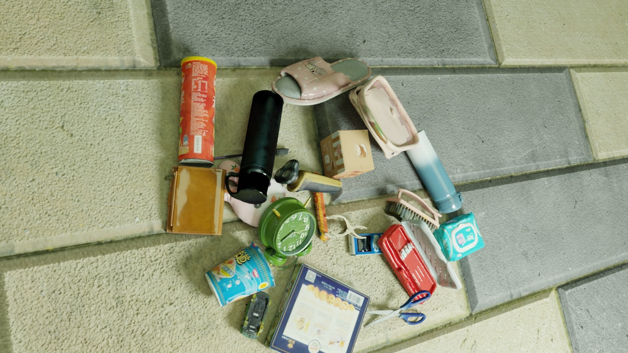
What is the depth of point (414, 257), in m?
0.979
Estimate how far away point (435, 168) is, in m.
1.101
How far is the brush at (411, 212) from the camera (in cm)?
109.0
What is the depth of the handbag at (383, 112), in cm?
100.6
